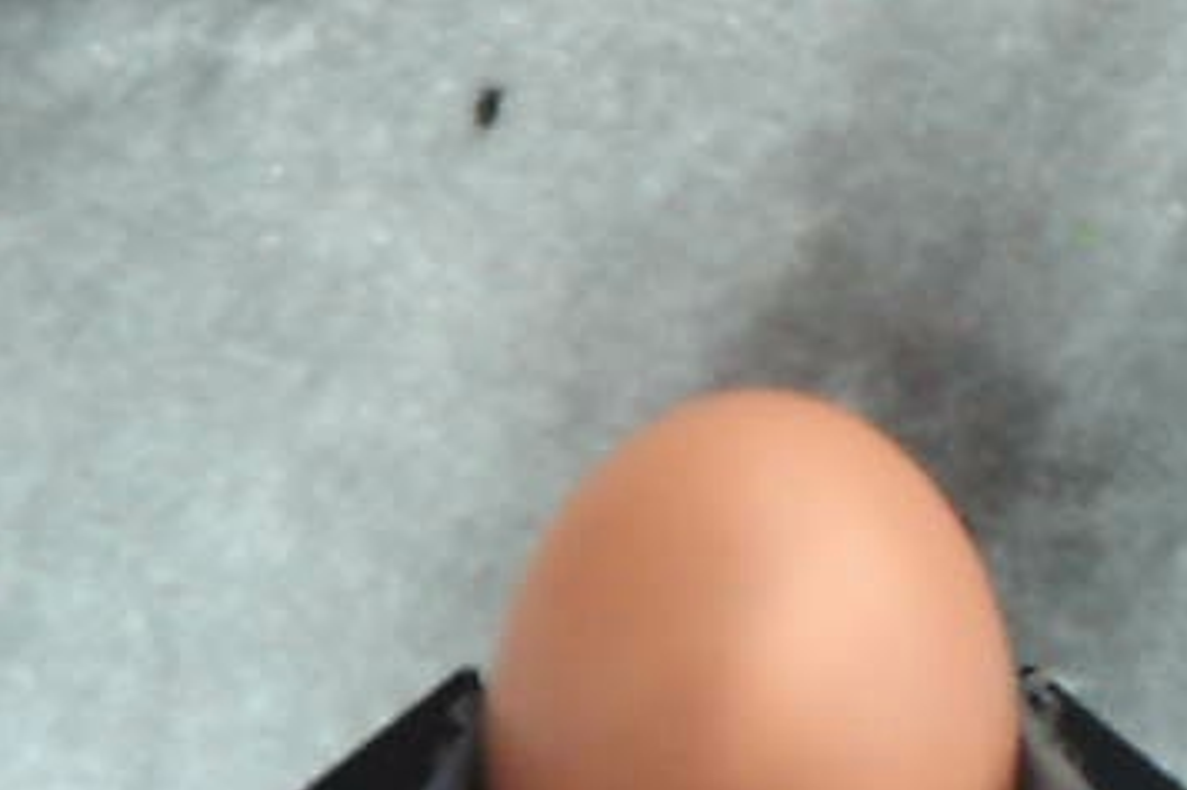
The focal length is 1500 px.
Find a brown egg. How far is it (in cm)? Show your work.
Position in the image: (751, 725)
Opposite edges: (488, 761), (1015, 761)
Size in pixels = 1015 - 488 = 527 px
Actual size ≈ 3.9 cm
Distance = focal length * actual size / size in pixels = 1500 * 3.9 / 527 = 11.1 cm
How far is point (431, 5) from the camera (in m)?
0.14
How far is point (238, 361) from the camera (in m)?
0.15
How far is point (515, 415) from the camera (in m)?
0.14
